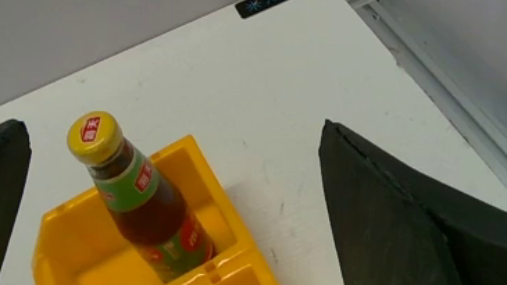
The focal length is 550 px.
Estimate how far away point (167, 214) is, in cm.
37.8
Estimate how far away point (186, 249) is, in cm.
40.3
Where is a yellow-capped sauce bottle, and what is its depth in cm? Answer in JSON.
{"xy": [150, 213], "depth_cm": 36.8}
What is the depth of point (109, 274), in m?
0.47
